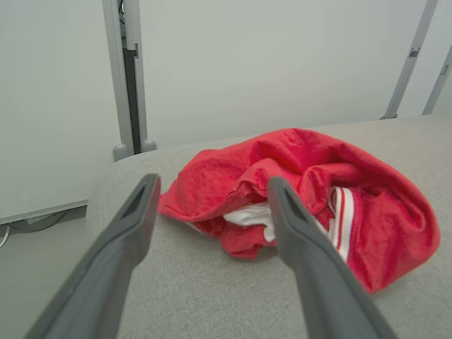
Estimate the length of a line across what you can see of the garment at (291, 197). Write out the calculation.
Physical span ~ 24.9 cm
Edge pixels: (182, 169), (439, 237)
Span in pixels = sqrt((439 - 182)**2 + (237 - 169)**2) = 266 px
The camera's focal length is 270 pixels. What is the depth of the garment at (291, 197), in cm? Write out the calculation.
Depth = focal length * physical span / span in pixels = 270 * 24.9 / 266 = 25.3 cm
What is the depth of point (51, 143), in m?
0.672
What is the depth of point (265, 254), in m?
0.290
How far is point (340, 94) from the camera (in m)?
0.992
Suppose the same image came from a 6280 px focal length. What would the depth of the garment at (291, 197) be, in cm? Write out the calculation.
Depth = focal length * physical span / span in pixels = 6280 * 24.9 / 266 = 587.9 cm
